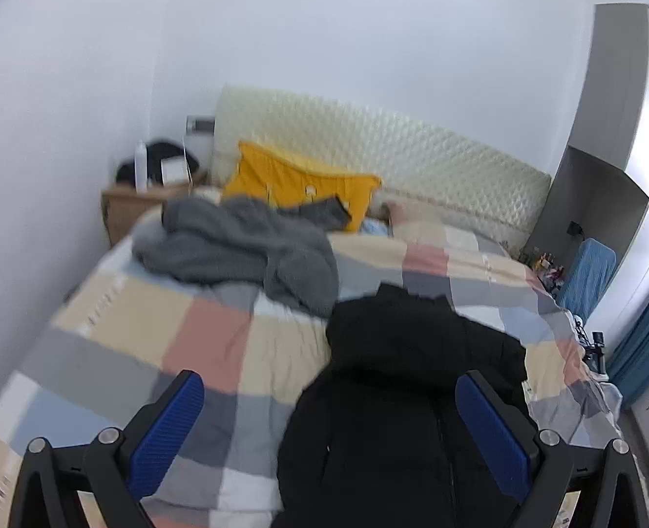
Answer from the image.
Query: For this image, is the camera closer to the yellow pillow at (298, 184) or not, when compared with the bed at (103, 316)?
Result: No.
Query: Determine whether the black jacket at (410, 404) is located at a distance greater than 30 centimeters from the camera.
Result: Yes.
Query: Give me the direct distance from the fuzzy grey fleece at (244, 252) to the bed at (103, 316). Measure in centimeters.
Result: 43.2 centimeters.
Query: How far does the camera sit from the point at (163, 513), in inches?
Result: 11.2 inches.
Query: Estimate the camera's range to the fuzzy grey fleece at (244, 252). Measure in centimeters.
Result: 83.3 centimeters.
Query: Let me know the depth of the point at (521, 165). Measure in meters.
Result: 1.264 meters.
